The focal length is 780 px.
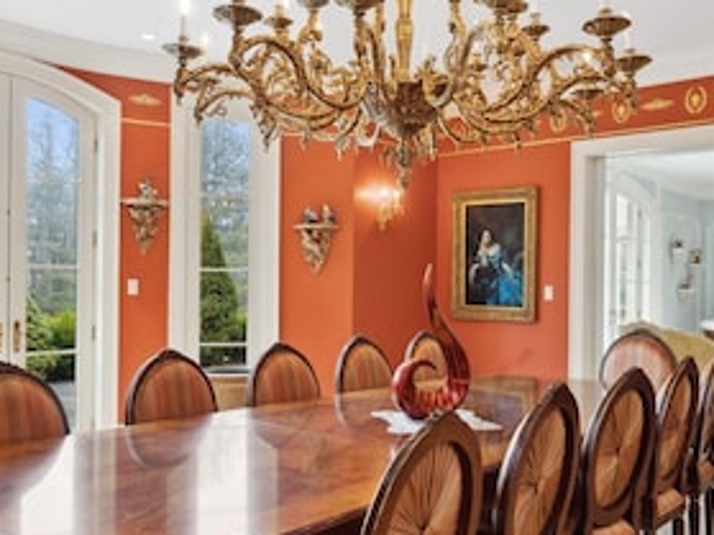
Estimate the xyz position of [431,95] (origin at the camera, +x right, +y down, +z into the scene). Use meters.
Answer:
(0.25, -0.57, 2.61)

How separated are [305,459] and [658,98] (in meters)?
4.04

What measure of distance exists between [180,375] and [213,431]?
1.61 feet

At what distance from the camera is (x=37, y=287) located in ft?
16.3

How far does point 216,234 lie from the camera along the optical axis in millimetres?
5781

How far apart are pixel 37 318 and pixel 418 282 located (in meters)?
2.90

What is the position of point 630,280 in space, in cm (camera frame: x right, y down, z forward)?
(326, 15, 925)

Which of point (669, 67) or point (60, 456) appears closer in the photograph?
point (60, 456)

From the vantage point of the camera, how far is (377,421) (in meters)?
2.95

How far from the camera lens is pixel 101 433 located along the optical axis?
8.82ft

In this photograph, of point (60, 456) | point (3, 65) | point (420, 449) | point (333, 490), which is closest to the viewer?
point (420, 449)

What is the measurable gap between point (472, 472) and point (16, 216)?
3.96 meters

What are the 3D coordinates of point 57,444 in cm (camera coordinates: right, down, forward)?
(-97, 57, 254)

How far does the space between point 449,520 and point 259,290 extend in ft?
14.0

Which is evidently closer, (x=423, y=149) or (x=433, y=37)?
(x=423, y=149)

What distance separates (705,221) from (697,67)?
22.3ft

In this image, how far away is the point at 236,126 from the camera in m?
5.85

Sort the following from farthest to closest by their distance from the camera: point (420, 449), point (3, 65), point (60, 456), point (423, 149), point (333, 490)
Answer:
1. point (3, 65)
2. point (423, 149)
3. point (60, 456)
4. point (333, 490)
5. point (420, 449)

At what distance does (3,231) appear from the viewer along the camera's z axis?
478cm

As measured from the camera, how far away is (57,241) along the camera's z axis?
510 cm

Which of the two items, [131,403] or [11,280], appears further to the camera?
[11,280]

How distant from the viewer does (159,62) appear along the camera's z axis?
5.37 meters

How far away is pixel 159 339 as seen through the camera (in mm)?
5470
